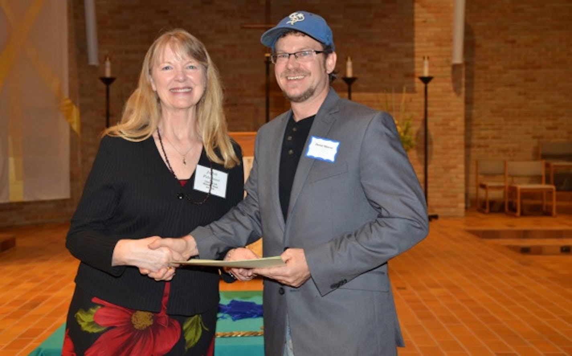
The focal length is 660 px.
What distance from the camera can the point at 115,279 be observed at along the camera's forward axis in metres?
2.09

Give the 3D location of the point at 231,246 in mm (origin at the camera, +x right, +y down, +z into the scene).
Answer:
(-180, 227, 2182)

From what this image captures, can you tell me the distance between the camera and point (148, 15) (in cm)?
1136

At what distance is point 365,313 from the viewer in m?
1.91

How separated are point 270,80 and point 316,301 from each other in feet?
32.8

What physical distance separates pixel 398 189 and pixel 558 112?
12.3 metres

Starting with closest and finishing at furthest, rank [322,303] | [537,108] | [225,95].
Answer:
[322,303]
[225,95]
[537,108]

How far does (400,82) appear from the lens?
11.5 metres

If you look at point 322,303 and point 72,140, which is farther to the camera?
point 72,140

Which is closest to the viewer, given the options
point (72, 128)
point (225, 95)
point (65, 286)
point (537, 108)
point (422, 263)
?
point (225, 95)

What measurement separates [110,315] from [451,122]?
9976 mm

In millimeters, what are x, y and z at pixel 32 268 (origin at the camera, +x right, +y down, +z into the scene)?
(-2607, 927, 6773)

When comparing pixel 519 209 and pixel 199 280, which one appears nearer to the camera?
pixel 199 280

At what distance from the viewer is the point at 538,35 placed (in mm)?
12969

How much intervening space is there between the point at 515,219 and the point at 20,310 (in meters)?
8.26

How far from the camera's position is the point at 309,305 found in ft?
6.42

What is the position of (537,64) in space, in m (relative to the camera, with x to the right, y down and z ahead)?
(4.95, -2.24, 12.99)

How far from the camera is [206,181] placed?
2.23 m

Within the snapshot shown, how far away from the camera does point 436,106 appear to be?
37.2 feet

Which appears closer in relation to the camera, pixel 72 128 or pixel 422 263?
pixel 422 263

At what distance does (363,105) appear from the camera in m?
2.14

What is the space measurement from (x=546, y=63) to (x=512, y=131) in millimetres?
1470

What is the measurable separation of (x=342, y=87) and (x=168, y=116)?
938 centimetres
